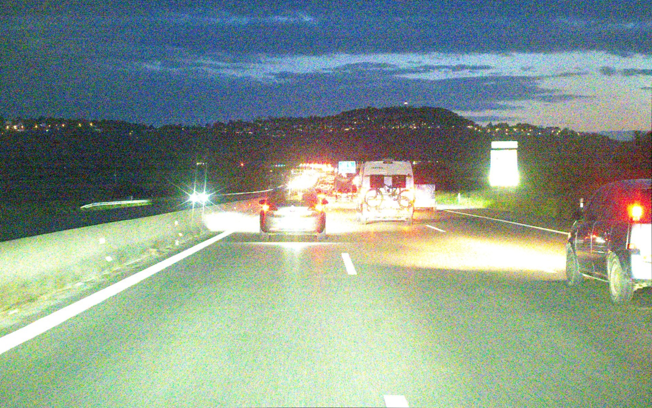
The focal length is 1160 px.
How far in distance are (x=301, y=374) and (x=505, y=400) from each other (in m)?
1.82

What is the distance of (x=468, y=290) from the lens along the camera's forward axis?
56.8ft

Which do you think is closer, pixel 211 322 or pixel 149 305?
pixel 211 322

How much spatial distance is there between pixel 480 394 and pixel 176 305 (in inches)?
280

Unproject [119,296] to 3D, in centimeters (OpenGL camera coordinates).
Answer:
(-282, -132, -1604)

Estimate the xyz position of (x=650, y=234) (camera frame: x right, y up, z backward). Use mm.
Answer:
(3942, -409, -14036)

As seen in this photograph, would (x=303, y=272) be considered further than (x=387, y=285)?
Yes

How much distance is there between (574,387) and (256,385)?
2451mm

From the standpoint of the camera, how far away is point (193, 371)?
31.7ft

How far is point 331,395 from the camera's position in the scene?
28.1ft

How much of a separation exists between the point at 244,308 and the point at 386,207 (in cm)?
2803

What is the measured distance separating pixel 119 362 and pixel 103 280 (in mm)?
8526

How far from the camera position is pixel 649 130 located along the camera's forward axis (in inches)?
2491

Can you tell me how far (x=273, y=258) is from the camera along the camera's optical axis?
79.9ft

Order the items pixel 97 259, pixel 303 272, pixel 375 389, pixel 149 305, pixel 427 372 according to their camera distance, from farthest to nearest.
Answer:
pixel 303 272
pixel 97 259
pixel 149 305
pixel 427 372
pixel 375 389

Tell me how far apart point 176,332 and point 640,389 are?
17.1ft

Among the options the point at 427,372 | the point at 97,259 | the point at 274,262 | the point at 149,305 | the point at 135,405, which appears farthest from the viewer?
the point at 274,262

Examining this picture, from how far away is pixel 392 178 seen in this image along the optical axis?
43.0 m

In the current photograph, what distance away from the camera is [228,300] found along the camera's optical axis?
15.6 metres

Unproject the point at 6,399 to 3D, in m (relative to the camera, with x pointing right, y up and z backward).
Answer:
(-2.31, -1.45, -8.48)

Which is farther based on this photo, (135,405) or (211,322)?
(211,322)

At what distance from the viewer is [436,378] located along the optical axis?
938 centimetres

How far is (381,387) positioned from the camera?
29.4ft
